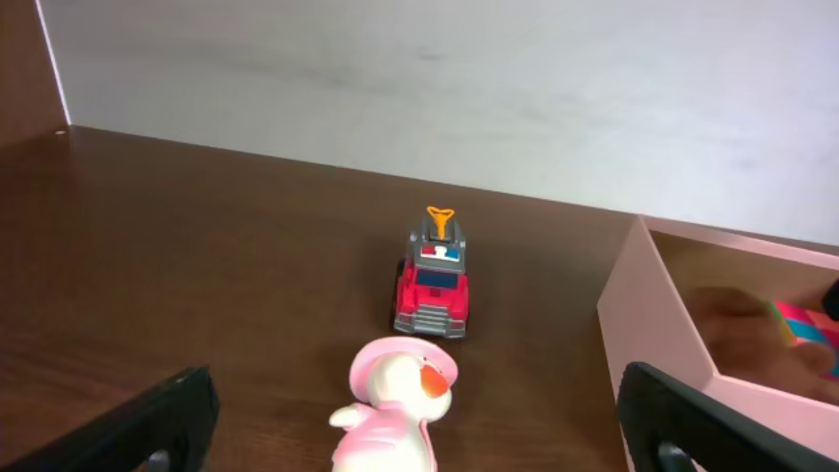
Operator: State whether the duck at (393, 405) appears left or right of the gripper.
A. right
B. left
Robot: B. left
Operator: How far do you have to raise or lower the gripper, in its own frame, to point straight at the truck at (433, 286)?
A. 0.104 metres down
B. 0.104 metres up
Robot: A. 0.104 metres down
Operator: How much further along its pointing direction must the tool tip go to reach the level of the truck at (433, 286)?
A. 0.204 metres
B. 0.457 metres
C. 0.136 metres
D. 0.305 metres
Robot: A. 0.204 metres
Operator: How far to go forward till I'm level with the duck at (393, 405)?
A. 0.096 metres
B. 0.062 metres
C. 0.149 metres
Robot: A. 0.096 metres
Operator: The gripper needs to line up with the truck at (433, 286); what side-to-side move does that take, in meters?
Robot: 0.010 metres to the right
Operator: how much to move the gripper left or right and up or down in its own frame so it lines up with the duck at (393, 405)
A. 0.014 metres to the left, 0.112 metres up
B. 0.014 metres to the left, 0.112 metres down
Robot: B. 0.014 metres to the left, 0.112 metres down
